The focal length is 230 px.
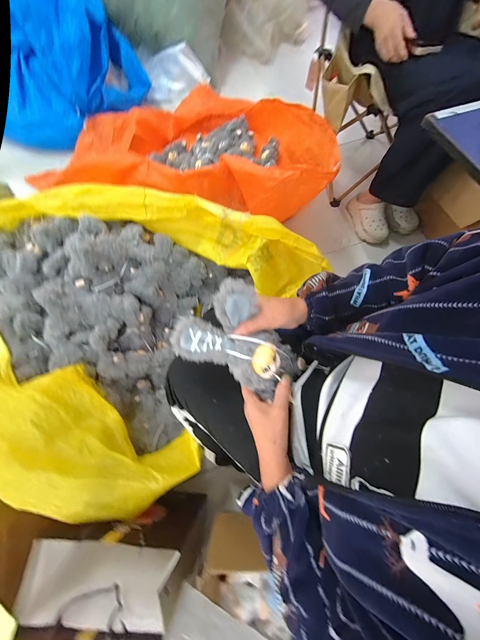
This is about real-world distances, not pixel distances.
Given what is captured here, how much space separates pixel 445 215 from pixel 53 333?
54.11 inches

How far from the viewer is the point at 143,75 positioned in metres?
1.228

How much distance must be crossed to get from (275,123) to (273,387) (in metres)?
1.316

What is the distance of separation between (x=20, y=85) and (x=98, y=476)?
5.509 ft

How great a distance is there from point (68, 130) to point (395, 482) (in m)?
1.805

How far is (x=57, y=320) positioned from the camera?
1.995ft

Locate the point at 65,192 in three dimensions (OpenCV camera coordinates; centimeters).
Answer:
(-58.6, -42.8, 76.6)

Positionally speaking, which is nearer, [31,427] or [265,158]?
[31,427]

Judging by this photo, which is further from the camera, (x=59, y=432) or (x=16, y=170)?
(x=16, y=170)

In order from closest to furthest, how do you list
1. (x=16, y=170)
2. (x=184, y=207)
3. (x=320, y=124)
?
(x=184, y=207) < (x=320, y=124) < (x=16, y=170)

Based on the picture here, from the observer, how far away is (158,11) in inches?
45.55

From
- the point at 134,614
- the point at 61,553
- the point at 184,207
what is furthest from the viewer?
the point at 184,207

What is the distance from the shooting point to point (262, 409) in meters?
0.338

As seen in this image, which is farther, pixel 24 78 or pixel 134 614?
pixel 24 78

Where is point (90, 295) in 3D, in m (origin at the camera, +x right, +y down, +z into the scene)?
(-0.429, -0.070, 0.656)

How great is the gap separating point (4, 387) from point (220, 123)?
4.729 feet

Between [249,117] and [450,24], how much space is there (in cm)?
75.9

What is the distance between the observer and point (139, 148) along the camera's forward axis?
1153 millimetres

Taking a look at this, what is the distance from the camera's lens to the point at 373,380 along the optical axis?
0.233m

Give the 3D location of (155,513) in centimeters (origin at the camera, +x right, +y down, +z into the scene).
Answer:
(-20.2, 46.4, 54.9)

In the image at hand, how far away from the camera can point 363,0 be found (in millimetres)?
638

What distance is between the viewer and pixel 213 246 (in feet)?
2.539

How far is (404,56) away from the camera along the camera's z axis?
620 millimetres
